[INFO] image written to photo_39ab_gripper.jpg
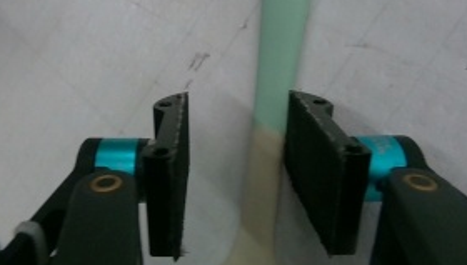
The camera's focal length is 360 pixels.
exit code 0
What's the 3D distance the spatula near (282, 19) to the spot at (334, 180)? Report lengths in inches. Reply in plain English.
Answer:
Straight-line distance, the spatula near (282, 19) to the spot at (334, 180): 2.7 in.
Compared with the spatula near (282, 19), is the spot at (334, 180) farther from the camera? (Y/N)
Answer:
N
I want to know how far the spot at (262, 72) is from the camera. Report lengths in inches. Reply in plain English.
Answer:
In this image, the depth of the spot at (262, 72) is roughly 4.7 in.
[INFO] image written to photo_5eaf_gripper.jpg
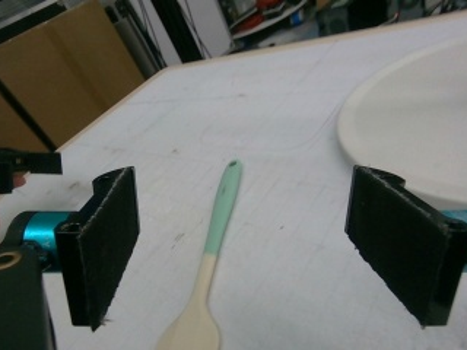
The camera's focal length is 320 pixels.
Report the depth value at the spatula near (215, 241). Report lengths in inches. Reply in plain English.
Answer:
The spatula near (215, 241) has a depth from the camera of 9.1 in.
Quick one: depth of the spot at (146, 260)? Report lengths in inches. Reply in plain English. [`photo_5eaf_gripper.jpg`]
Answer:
From where the picture was taken, the spot at (146, 260) is about 9.6 in away.
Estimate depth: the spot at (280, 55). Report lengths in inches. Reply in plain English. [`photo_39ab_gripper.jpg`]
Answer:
The distance between the lens and the spot at (280, 55) is 4.7 in.
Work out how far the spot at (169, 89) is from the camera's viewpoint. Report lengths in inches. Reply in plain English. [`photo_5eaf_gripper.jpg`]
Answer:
Seen from the camera, the spot at (169, 89) lies at a depth of 22.6 in.
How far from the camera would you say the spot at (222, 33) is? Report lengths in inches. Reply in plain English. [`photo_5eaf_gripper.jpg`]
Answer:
The spot at (222, 33) lies at roughly 100.7 in from the camera.
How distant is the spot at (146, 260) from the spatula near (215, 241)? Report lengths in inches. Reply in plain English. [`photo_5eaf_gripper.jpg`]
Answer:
The estimated distance from the spot at (146, 260) to the spatula near (215, 241) is 2.3 in.
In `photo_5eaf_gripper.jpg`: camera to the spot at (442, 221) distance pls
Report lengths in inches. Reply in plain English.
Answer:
From the lens, the spot at (442, 221) is about 2.7 in away.
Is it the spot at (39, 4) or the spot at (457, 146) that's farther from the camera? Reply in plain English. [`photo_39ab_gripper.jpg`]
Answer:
Of the spot at (39, 4) and the spot at (457, 146), the more distant from the viewpoint is the spot at (39, 4).
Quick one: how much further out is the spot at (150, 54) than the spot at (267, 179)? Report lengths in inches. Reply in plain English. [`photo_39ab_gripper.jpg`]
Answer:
The spot at (150, 54) is more remote from the camera than the spot at (267, 179) by 1.3 in.
